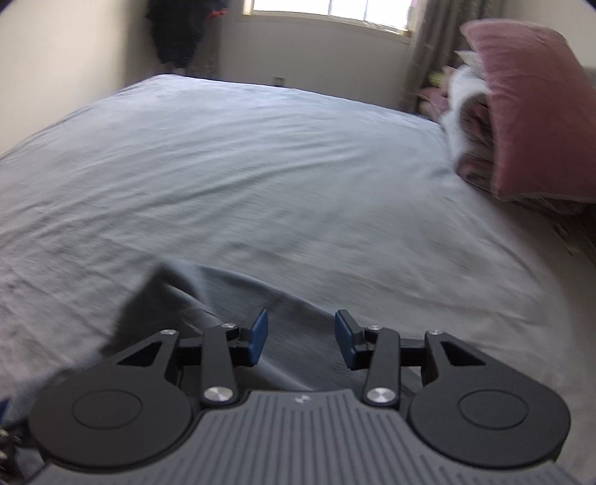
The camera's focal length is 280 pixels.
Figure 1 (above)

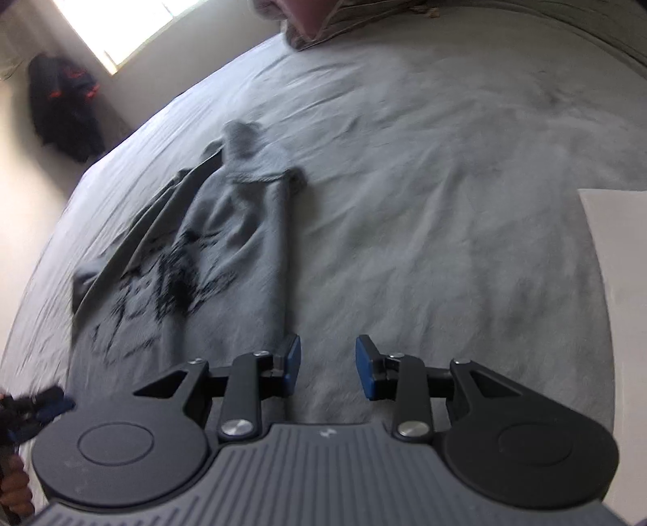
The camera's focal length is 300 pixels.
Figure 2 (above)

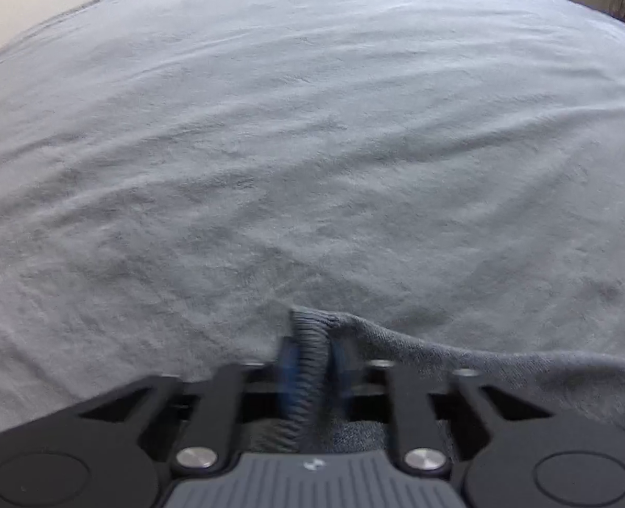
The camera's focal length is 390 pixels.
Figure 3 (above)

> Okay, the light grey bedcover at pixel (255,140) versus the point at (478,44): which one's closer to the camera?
the light grey bedcover at pixel (255,140)
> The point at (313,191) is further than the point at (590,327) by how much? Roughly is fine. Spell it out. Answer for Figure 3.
sixty-one millimetres
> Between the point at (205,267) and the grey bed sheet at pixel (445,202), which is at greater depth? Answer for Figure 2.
the point at (205,267)
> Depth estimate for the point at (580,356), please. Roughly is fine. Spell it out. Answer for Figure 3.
one hundred twenty-nine millimetres
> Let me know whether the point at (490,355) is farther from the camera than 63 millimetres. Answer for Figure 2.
yes
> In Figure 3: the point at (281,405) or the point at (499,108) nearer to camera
the point at (281,405)
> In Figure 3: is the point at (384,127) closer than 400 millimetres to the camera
yes
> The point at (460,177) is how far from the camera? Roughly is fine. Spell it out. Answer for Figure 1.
six hundred thirteen millimetres
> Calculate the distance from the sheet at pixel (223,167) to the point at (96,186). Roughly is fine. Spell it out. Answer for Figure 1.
two hundred forty-five millimetres
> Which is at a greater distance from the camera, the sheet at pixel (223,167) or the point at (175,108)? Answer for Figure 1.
the point at (175,108)
